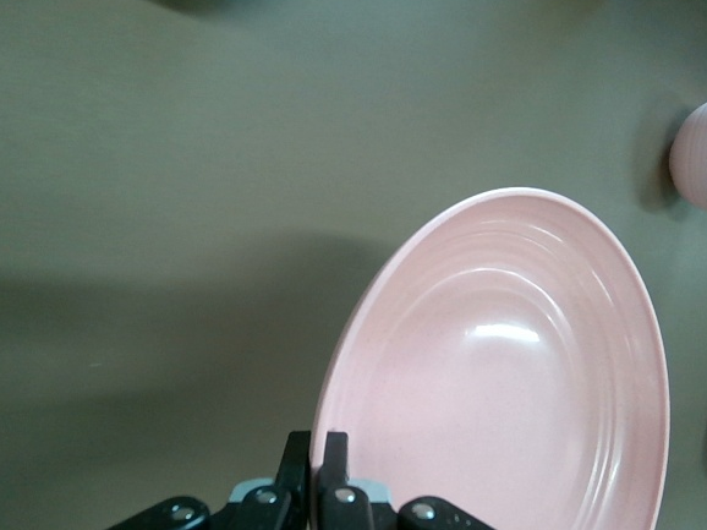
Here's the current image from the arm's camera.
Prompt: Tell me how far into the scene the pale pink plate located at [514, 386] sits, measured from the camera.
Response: It's about 199 millimetres away.

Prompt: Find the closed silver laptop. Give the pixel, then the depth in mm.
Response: This image doesn't seem to have a closed silver laptop in it.

